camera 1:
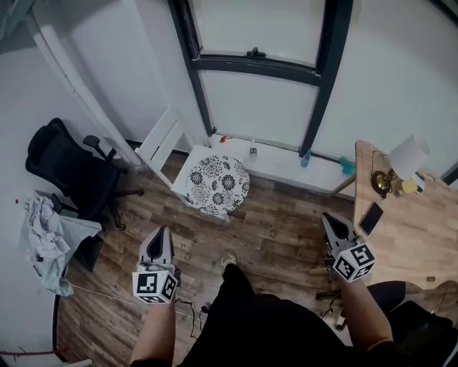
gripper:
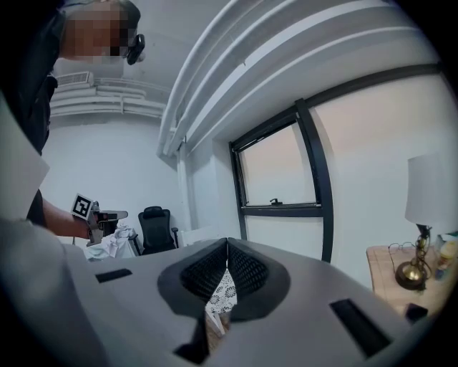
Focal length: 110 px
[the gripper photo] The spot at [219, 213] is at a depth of 1.16 meters.
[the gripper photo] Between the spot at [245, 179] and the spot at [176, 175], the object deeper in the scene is the spot at [176, 175].
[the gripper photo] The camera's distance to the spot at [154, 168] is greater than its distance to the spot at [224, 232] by 0.48 meters.
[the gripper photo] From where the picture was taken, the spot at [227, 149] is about 1.32 meters away.
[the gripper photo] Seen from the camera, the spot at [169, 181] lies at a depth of 1.74 meters.
